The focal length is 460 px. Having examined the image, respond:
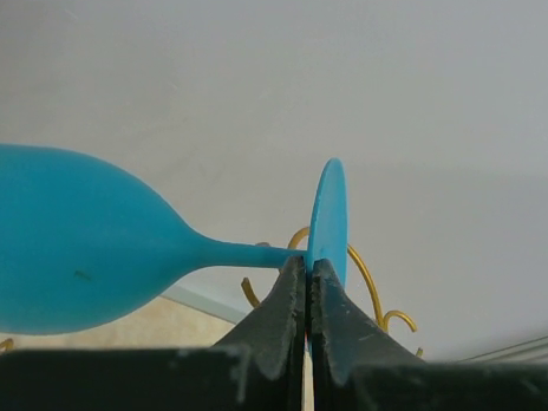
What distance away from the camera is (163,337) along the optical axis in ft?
1.851

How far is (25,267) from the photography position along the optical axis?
0.162 meters

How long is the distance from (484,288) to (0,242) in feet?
2.222

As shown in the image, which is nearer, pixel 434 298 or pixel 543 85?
pixel 543 85

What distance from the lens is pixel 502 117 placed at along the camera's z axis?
41.6cm

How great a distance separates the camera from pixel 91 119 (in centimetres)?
41.4

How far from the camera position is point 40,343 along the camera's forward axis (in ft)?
1.492

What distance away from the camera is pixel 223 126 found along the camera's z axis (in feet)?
1.382

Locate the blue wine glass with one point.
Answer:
[43, 239]

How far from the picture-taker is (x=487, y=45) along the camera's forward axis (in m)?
0.355

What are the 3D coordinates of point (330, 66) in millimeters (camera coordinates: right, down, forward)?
(46, -112, 370)

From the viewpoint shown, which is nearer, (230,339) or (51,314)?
(230,339)

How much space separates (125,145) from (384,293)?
43.1 cm

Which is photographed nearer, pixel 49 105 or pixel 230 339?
pixel 230 339

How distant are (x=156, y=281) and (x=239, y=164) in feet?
0.967

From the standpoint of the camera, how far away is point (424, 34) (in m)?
0.348

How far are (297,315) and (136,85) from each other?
333 mm

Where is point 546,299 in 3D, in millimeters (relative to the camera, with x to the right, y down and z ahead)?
(449, 155, 723)
